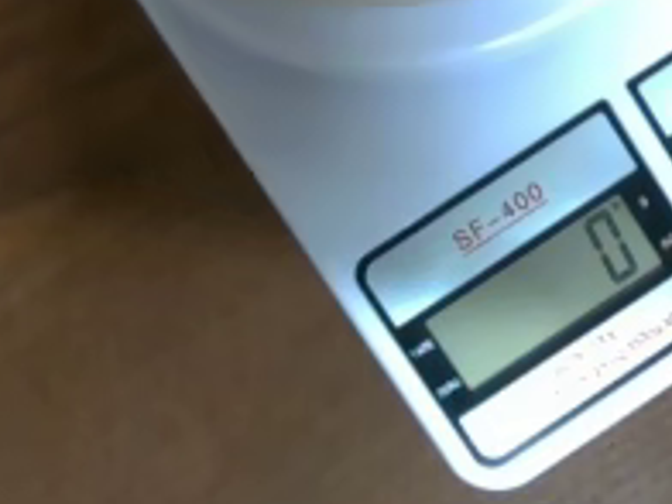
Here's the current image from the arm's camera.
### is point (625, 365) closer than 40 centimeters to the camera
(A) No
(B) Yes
(B) Yes

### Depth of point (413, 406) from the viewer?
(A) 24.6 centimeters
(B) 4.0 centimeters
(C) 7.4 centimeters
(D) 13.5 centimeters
(A) 24.6 centimeters

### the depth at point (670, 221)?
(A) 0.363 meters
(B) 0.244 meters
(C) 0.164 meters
(B) 0.244 meters

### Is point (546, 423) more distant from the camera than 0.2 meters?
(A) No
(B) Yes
(B) Yes

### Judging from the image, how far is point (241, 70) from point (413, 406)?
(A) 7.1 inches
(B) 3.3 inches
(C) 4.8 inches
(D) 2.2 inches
(B) 3.3 inches

